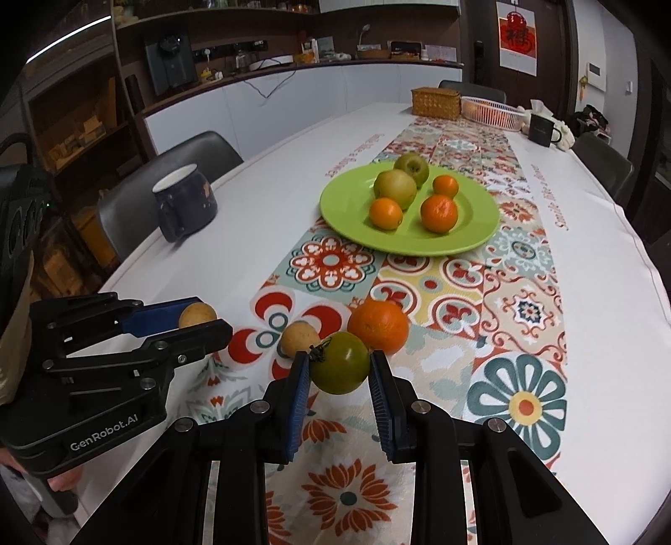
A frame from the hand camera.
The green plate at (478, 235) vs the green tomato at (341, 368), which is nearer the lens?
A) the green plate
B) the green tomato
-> B) the green tomato
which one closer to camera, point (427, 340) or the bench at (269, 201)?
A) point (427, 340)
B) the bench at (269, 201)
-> A) point (427, 340)
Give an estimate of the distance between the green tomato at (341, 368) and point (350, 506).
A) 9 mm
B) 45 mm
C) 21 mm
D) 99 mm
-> D) 99 mm
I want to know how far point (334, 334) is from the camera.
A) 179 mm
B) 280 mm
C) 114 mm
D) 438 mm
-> C) 114 mm
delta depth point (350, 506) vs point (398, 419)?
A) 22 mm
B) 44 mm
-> B) 44 mm
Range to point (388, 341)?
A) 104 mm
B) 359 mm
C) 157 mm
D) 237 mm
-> C) 157 mm
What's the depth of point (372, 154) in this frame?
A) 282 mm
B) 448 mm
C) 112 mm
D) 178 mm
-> B) 448 mm
